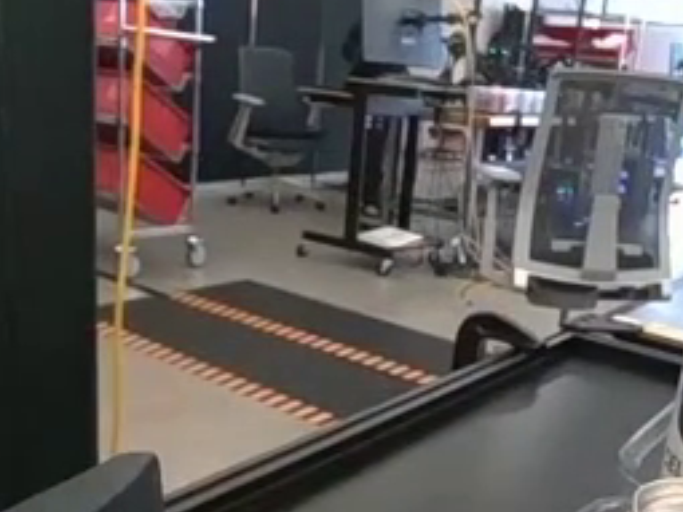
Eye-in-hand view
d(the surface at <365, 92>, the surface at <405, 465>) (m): 3.9
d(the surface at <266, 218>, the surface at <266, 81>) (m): 1.0
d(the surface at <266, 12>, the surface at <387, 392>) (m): 2.7
